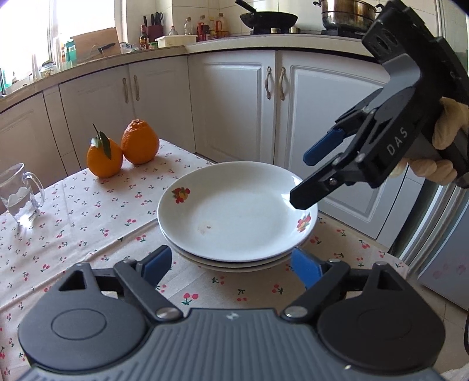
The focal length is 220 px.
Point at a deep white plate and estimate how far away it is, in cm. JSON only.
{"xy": [223, 212], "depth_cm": 27.5}
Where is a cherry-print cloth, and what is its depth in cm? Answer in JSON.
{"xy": [98, 221], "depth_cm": 28.3}
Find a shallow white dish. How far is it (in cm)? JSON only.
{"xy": [215, 263], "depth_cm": 18.0}
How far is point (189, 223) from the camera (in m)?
0.255
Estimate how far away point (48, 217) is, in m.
0.287
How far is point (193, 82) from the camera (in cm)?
115.7
